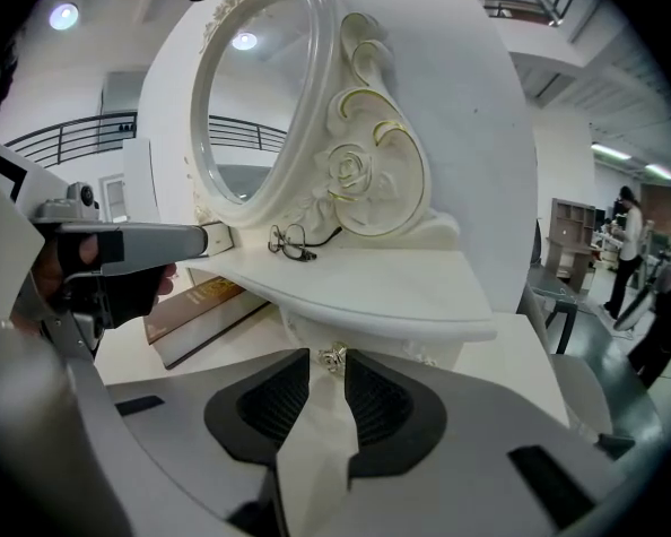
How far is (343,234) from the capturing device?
8.97 inches

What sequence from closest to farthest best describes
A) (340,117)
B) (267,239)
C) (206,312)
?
(340,117), (206,312), (267,239)

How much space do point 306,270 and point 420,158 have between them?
6.52 inches

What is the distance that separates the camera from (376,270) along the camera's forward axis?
15.0 centimetres

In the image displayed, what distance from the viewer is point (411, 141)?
14.3 centimetres

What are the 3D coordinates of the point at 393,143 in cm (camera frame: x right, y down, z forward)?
(6.4, -13.5, 15.4)

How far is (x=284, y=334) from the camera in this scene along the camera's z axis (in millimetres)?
221

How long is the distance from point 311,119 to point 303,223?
14.8 centimetres

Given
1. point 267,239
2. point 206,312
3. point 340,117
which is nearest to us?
point 340,117

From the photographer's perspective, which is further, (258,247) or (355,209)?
(258,247)

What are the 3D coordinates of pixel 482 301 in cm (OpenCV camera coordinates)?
(9.0, 2.0, 8.6)

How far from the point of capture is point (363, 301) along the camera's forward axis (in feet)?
0.350

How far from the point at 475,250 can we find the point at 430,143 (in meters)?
0.144

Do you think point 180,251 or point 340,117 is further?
point 340,117

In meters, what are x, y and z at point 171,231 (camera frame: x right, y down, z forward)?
(-0.109, -0.024, 0.084)

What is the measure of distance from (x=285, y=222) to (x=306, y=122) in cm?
15.6

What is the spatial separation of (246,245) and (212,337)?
0.225m

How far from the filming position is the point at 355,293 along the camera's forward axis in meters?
0.117

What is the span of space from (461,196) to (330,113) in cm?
19.0

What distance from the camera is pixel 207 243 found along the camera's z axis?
11.5 centimetres

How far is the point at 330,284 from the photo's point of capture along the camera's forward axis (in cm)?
13.6

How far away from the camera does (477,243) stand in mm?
180

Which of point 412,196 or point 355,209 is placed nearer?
point 412,196
